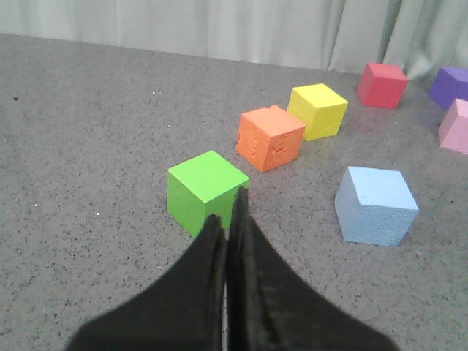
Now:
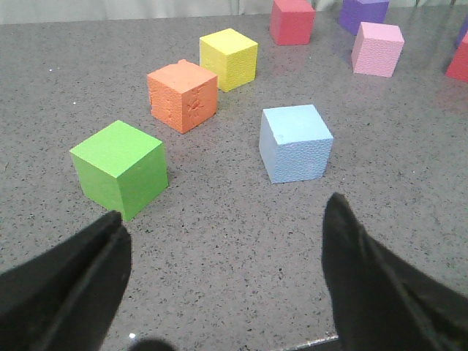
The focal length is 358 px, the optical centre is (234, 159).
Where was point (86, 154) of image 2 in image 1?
[182, 176]
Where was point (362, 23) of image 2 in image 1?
[456, 100]
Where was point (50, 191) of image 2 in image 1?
[138, 201]
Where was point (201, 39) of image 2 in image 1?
[294, 89]
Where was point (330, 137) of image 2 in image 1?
[416, 209]
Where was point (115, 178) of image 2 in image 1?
[204, 203]
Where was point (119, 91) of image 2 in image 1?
[209, 122]
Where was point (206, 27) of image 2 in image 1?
[296, 77]
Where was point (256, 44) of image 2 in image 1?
[346, 102]
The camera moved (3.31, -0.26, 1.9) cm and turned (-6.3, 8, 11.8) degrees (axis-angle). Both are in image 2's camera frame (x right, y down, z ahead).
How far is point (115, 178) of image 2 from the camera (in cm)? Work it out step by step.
Match in image 1: (204, 203)
Lens distortion: small
Without the rotation = (204, 203) rotated by (6.3, -8, -11.8) degrees = (159, 175)
Shift in x = 159 − 115 = 44 px
Pixels from centre = 159 − 234 = -75 px
Depth = (focal length × move right − pixels from centre × move ahead) / shift = (358 × 3.31 − (-75) × 1.9) / 44 = (1184.98 − (-142.5)) / 44 = 1327.48 / 44 = 30.2 cm
